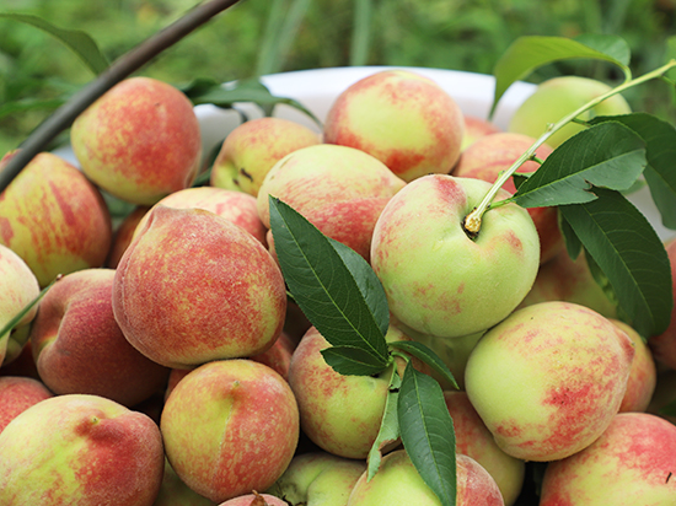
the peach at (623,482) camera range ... 42 cm
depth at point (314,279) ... 38 cm
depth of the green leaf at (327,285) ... 38 cm
